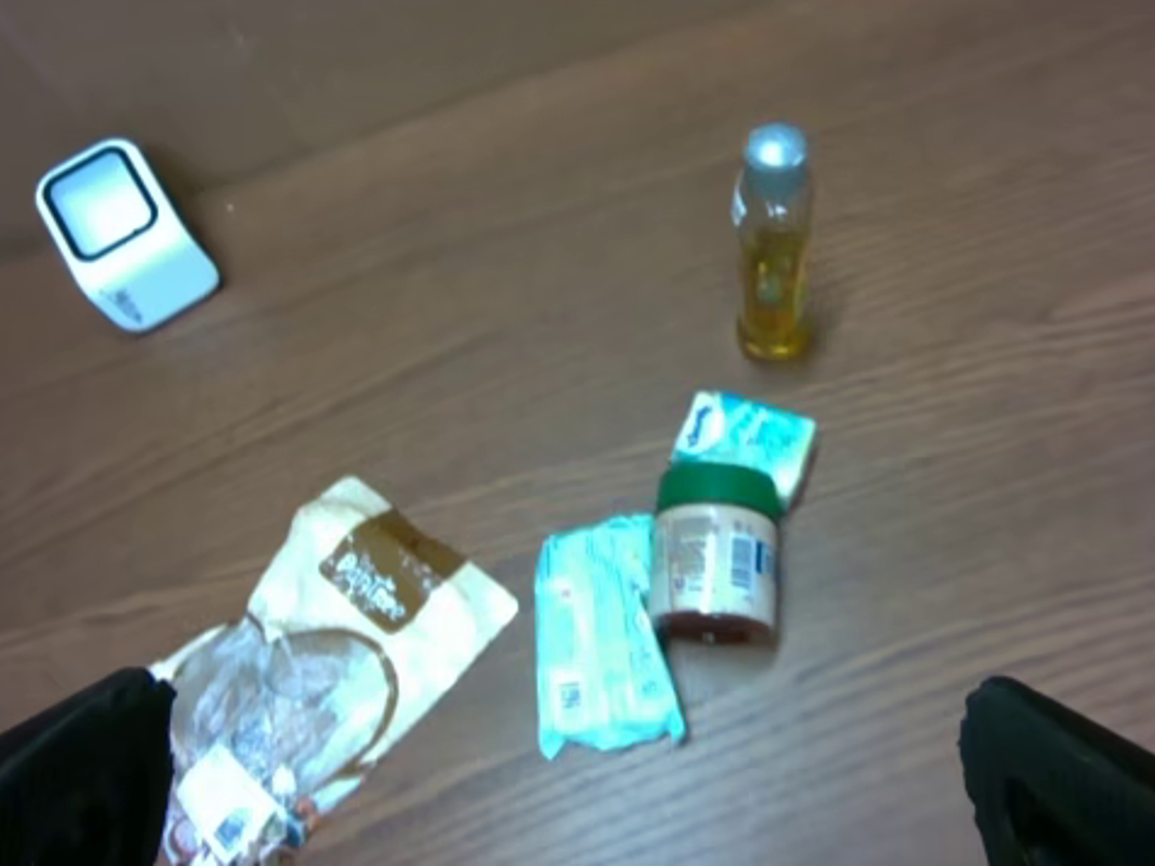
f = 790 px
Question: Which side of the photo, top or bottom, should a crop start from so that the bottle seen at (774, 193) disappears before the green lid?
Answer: Top

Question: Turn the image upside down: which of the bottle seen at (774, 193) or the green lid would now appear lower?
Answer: The bottle

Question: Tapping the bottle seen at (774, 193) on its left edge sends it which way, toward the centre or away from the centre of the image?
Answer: Away from the centre

